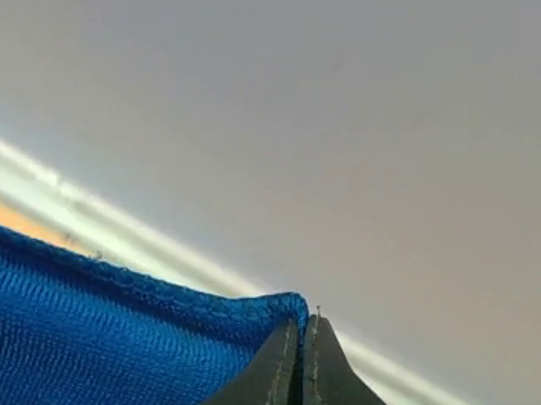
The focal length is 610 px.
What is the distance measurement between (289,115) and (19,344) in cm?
20.0

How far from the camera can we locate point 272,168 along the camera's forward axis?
34.8 cm

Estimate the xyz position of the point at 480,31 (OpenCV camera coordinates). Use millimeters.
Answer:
(91, -74, 260)

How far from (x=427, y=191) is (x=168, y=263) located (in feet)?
0.59

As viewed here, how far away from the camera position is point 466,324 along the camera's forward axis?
0.37 metres

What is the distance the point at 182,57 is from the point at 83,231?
0.14 m

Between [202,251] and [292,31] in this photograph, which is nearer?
[292,31]

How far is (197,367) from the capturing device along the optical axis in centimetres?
15.5

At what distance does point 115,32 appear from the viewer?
0.33 m

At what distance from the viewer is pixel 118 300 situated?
159 mm

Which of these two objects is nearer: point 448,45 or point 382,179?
point 448,45

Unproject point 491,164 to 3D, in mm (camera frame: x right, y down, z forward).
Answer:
(110, -19, 295)

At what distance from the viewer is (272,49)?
11.96 inches

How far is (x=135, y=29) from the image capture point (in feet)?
1.07

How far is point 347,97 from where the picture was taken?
304 millimetres

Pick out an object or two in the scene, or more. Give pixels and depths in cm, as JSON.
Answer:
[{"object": "blue towel", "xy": [17, 343], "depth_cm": 15.5}]

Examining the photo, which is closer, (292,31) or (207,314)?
(207,314)

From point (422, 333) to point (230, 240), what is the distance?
0.459 feet
